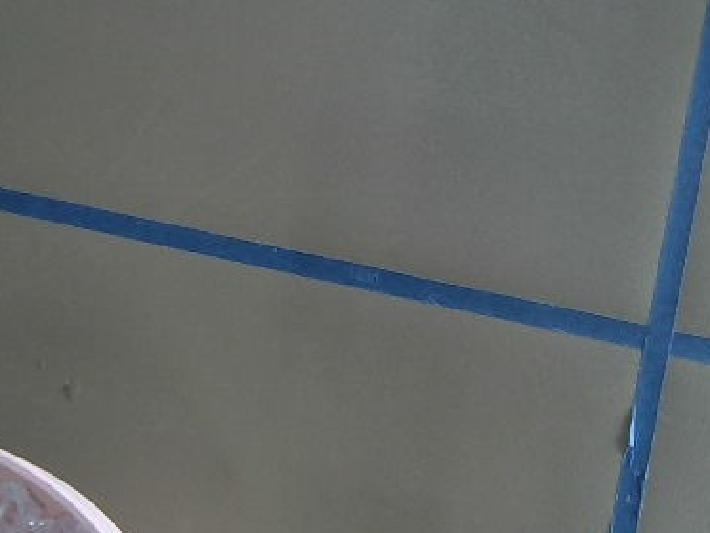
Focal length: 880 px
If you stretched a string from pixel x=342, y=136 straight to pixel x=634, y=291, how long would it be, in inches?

~5.5 in

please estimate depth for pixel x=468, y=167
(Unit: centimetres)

~37.5 cm

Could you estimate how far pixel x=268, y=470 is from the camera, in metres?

~0.358 m

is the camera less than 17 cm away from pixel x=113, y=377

nope

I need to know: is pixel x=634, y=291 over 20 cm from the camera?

yep

